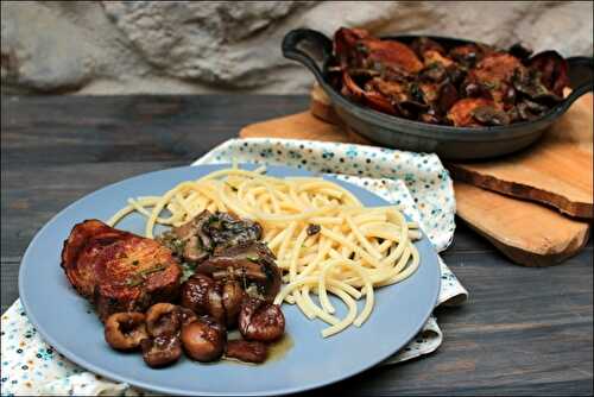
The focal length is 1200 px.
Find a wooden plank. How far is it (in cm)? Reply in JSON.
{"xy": [471, 201], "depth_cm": 89.2}
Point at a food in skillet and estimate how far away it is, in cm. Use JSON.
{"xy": [447, 80], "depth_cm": 91.6}
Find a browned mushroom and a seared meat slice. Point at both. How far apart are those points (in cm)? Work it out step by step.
Browned mushroom: pixel (245, 268), depth ≈ 72.8 cm
Seared meat slice: pixel (119, 269), depth ≈ 71.2 cm
Gap in the image plane ≈ 7.4 cm
Depth gap = 72.8 − 71.2 = 1.6 cm
Straight-line distance = √(gap in the image plane² + depth gap²) = √(7.4² + 1.6²) = 7.6 cm
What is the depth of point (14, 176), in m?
0.911
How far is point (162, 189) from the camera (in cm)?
84.4
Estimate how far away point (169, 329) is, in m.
0.688
